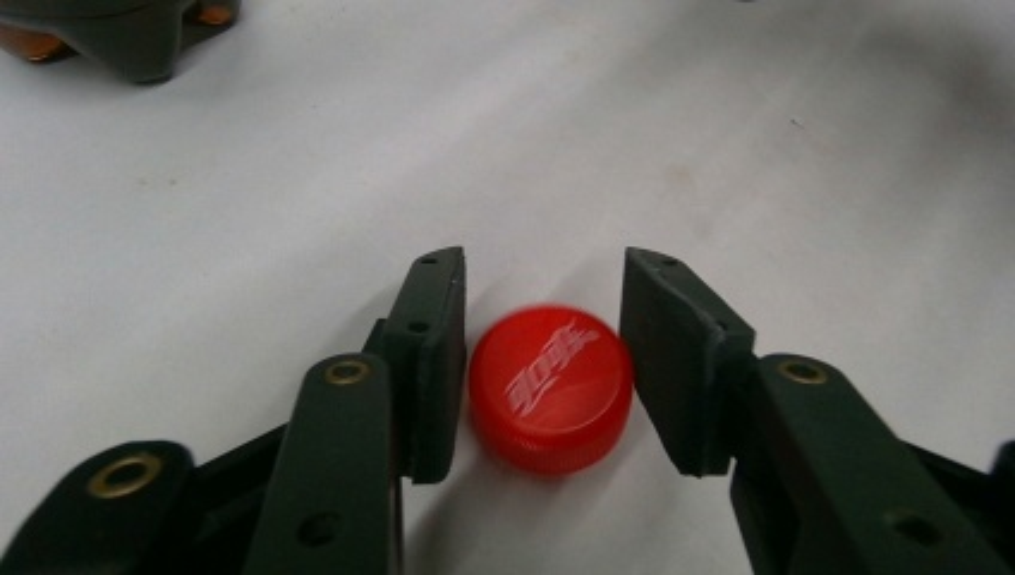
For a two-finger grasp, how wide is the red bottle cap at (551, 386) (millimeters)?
I'd say 28 mm.
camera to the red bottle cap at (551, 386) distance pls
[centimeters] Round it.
9 cm.
